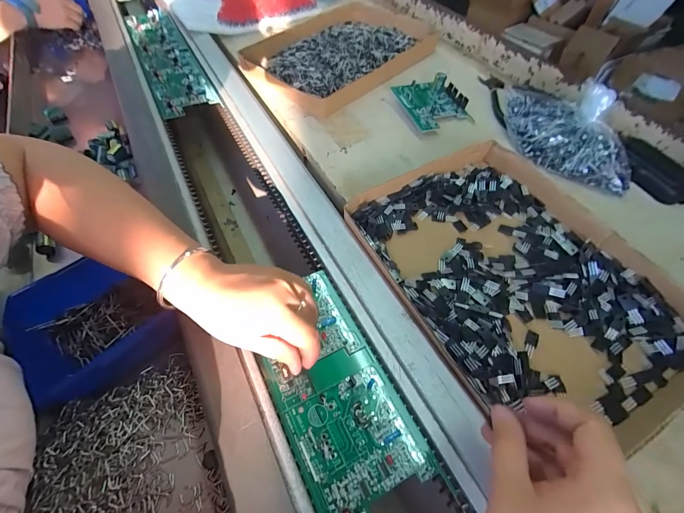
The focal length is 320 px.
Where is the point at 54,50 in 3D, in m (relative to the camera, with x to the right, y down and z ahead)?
(-0.707, -0.507, 0.768)

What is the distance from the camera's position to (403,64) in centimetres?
58.4

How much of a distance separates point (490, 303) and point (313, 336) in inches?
7.35

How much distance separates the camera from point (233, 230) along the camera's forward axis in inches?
19.91

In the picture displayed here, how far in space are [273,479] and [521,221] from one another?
0.363 m

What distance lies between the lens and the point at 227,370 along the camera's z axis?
263 millimetres

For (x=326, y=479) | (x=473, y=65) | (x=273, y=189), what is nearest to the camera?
(x=326, y=479)

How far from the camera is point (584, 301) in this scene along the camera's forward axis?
320 mm

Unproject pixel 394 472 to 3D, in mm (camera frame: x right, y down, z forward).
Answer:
(39, 161, 241)

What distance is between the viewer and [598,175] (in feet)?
1.338

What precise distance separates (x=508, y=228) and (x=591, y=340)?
13.8 cm

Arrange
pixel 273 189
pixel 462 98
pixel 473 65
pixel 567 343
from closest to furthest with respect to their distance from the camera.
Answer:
pixel 567 343 → pixel 273 189 → pixel 462 98 → pixel 473 65

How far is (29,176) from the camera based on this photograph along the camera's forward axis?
250 mm

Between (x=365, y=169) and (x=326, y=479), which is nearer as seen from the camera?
(x=326, y=479)

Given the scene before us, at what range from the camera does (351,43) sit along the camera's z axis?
601mm

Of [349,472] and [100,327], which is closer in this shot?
[349,472]

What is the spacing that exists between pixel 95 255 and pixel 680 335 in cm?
52.4

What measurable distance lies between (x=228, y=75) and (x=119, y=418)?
549 millimetres

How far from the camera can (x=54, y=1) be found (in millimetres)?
701

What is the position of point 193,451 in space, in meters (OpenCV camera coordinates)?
(-0.132, 0.173, 0.281)

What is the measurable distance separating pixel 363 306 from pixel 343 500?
15.0 cm

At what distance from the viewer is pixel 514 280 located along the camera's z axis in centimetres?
33.8

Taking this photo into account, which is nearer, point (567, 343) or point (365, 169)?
point (567, 343)
